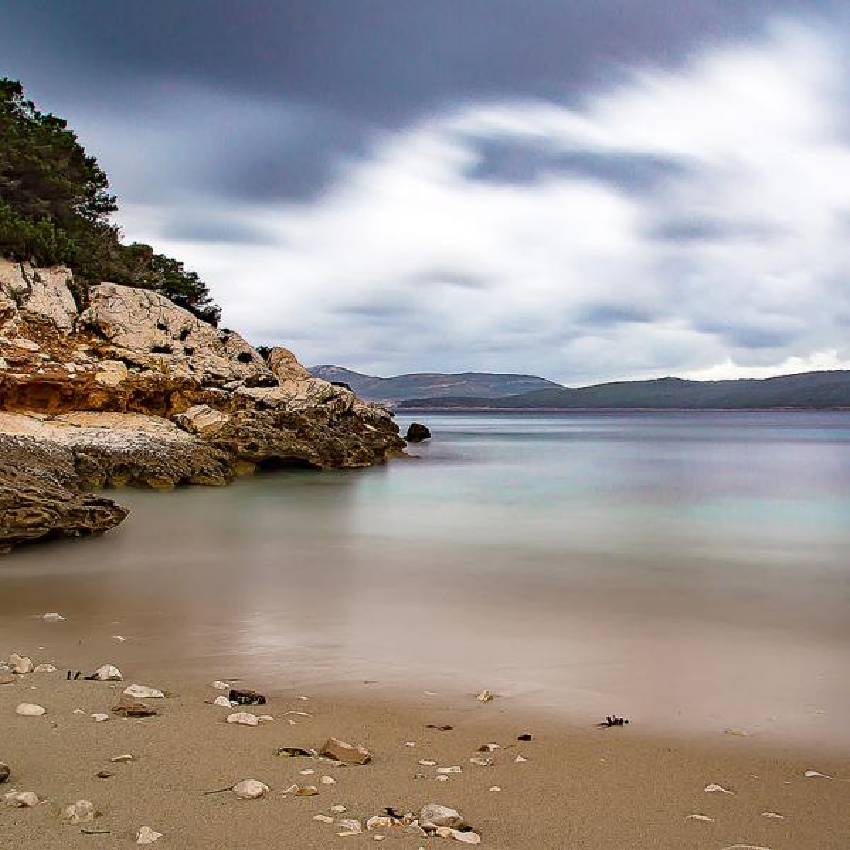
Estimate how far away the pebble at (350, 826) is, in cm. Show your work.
Edge pixels: (339, 827), (362, 827)
Actual span ≈ 9.1 cm
Span in the image = 362 − 339 = 23 px
Focal length ≈ 820 px
Distance = focal length × actual span ÷ span in the image = 820 × 9.1 ÷ 23 = 324.4 cm
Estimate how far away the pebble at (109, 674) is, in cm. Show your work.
Edge pixels: (91, 675), (123, 677)
Actual span ≈ 20.9 cm
Span in the image = √((123 − 91)² + (677 − 675)²) = 32 px
Distance = focal length × actual span ÷ span in the image = 820 × 20.9 ÷ 32 = 535.6 cm
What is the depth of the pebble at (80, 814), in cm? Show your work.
Edge pixels: (63, 812), (97, 812)
Actual span ≈ 12.9 cm
Span in the image = 97 − 63 = 34 px
Distance = focal length × actual span ÷ span in the image = 820 × 12.9 ÷ 34 = 311.1 cm
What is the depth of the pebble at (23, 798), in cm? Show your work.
Edge pixels: (1, 798), (40, 800)
Actual span ≈ 15.0 cm
Span in the image = √((40 − 1)² + (800 − 798)²) = 39 px
Distance = focal length × actual span ÷ span in the image = 820 × 15.0 ÷ 39 = 315.4 cm
